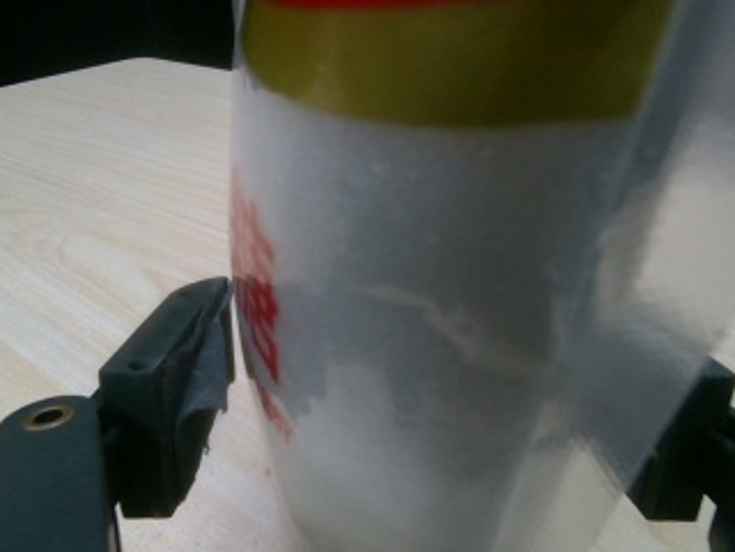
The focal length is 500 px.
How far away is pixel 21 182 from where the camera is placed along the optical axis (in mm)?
338

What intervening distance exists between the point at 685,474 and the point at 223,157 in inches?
14.57

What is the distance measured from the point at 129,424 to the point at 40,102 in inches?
22.19

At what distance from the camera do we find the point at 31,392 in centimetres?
18.4

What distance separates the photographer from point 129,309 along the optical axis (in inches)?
8.95

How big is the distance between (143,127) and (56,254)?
0.216m

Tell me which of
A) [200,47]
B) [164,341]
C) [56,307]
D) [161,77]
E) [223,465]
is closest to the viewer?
[164,341]

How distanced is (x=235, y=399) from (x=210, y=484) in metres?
0.035

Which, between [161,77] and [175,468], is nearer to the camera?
[175,468]

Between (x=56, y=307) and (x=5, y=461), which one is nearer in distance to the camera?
(x=5, y=461)

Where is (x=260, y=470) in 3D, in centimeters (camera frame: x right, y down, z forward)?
(-3.5, 6.4, 16.2)

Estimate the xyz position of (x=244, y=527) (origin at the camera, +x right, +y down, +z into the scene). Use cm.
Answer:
(-3.7, 7.5, 14.6)

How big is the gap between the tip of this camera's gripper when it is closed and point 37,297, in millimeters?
202

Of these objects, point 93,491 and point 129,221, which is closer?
point 93,491

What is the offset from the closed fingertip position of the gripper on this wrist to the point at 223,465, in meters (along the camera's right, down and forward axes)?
(-0.050, 0.056, 0.050)

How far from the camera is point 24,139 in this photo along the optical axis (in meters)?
0.406

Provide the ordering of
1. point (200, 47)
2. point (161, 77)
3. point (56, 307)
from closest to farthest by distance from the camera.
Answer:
point (56, 307), point (161, 77), point (200, 47)

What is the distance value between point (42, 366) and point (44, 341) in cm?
1.7

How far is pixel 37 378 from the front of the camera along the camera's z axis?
190mm

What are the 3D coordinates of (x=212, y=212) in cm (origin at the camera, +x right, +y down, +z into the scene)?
(-9.8, -4.0, 31.2)

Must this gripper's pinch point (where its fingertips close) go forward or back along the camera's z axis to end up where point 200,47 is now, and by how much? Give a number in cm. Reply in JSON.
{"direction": "forward", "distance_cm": 118.5}

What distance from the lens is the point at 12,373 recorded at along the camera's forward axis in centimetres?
19.1

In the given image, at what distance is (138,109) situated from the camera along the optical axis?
48.2 centimetres

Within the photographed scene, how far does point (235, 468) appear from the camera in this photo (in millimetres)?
162

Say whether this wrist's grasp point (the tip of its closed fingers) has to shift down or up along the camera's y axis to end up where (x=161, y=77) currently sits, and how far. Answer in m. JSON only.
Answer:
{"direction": "up", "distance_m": 0.247}

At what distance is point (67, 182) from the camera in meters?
0.341

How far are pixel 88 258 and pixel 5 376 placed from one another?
0.087m
